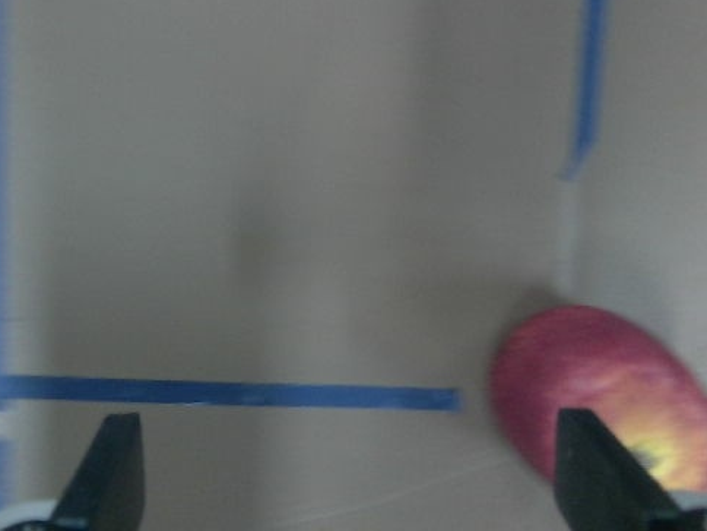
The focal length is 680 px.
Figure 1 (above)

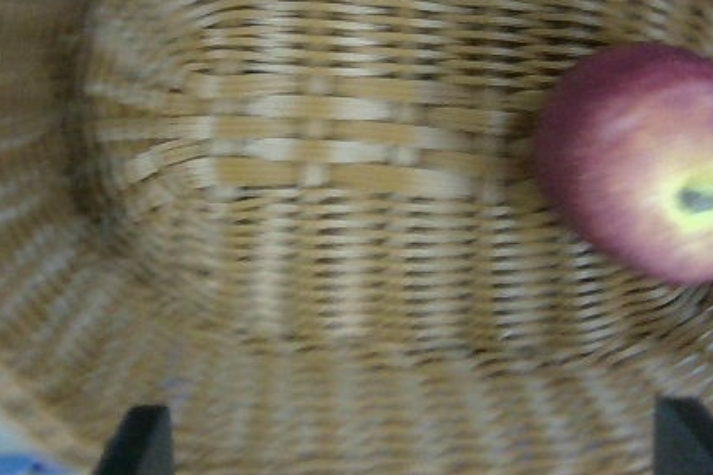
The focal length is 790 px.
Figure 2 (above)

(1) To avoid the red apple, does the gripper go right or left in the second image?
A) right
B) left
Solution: B)
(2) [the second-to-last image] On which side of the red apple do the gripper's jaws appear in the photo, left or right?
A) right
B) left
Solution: B)
